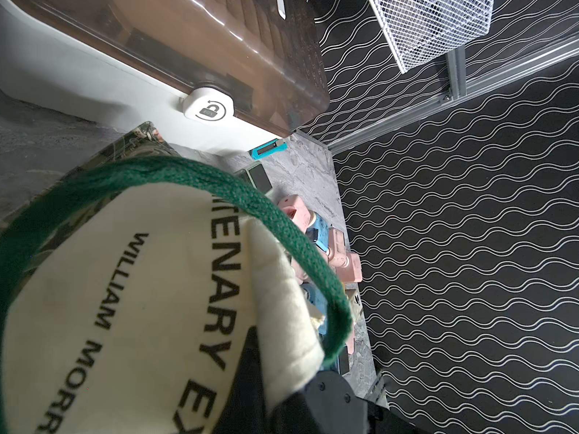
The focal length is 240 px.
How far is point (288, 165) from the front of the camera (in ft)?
2.122

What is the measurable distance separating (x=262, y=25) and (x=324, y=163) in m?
0.657

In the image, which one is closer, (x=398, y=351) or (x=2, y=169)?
(x=2, y=169)

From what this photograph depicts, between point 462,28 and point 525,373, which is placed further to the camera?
point 525,373

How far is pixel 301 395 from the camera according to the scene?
0.213 feet

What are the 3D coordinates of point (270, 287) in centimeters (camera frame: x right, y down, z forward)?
(-0.7, 2.3, 8.6)

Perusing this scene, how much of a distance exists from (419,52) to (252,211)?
0.397 meters

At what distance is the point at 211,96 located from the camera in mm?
240

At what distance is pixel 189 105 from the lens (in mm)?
246

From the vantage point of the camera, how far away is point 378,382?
0.832 meters

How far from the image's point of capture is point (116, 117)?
0.265 m

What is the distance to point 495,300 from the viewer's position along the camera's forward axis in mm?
716

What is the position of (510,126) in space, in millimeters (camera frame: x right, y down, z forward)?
(601, -233, 710)

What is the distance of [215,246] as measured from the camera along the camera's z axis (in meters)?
0.099

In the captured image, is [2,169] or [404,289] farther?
[404,289]

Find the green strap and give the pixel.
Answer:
(137, 172)

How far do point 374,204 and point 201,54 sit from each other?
2.670 ft

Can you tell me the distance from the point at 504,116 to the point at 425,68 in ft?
0.894
